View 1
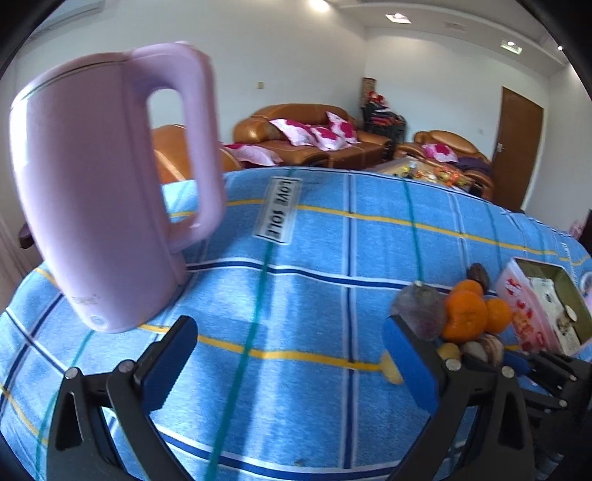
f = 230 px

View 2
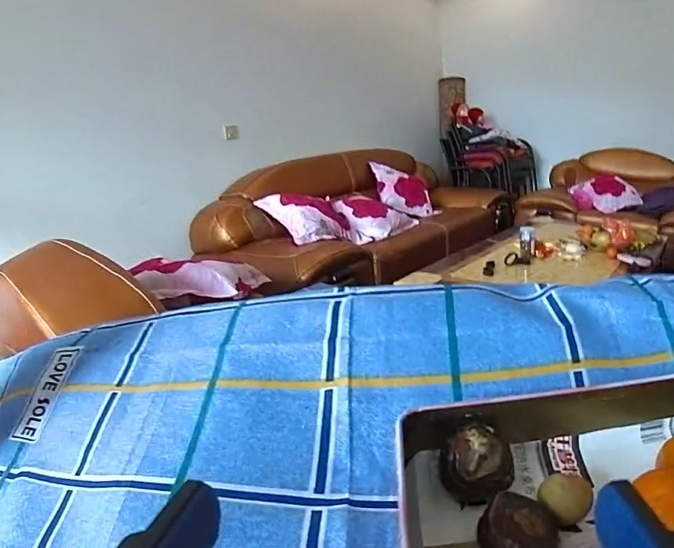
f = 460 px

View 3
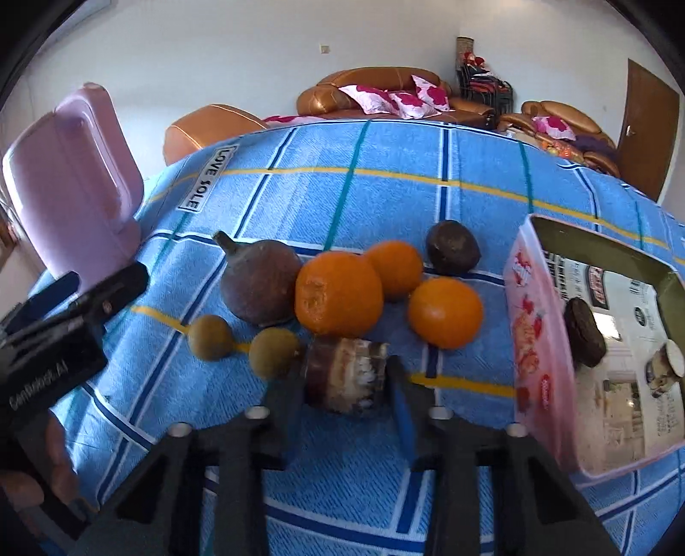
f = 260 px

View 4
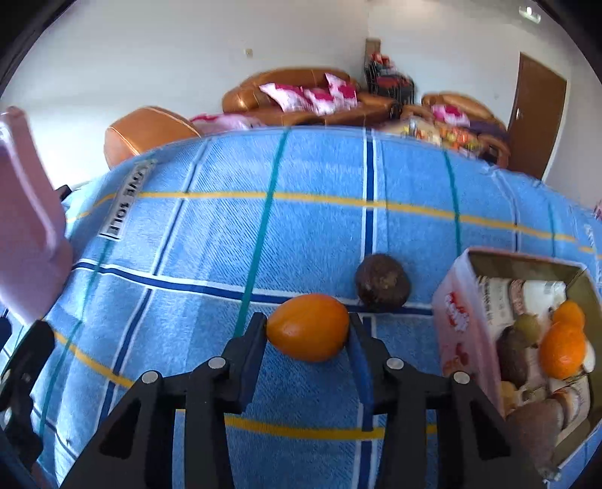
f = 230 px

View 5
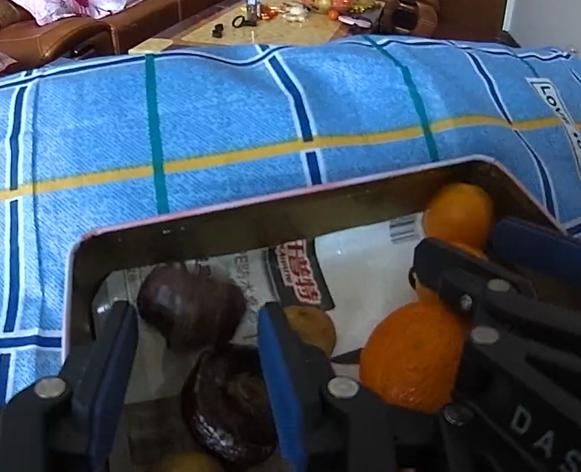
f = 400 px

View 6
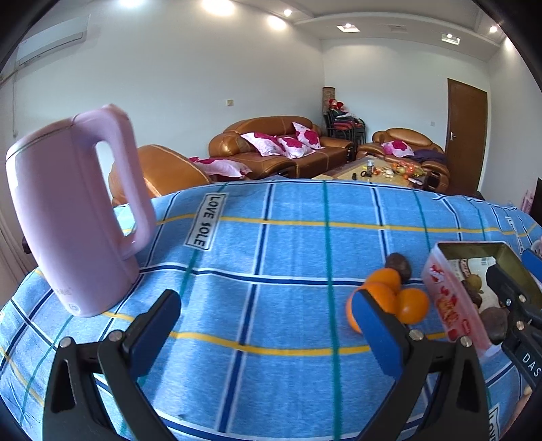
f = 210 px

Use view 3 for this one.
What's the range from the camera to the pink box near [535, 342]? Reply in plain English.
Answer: Its depth is about 3.9 in.
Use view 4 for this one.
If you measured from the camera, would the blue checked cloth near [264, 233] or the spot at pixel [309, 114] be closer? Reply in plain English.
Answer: I'd say the blue checked cloth near [264, 233].
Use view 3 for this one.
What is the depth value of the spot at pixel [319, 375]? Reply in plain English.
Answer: I'd estimate 3.9 in.
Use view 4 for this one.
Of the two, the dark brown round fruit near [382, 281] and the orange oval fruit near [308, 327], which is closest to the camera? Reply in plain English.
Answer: The orange oval fruit is the nearer one.
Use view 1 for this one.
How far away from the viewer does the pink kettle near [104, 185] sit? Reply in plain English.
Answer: About 4.1 in from the camera.
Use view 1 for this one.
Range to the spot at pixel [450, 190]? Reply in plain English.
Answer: It's about 10.4 in away.
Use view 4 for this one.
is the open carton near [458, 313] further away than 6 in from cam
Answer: No.
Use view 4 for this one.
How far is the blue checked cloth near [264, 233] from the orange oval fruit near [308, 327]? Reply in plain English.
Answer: Around 3.5 in, point to point.
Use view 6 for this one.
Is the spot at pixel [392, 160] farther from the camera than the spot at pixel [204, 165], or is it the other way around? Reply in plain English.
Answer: Farther: the spot at pixel [392, 160]
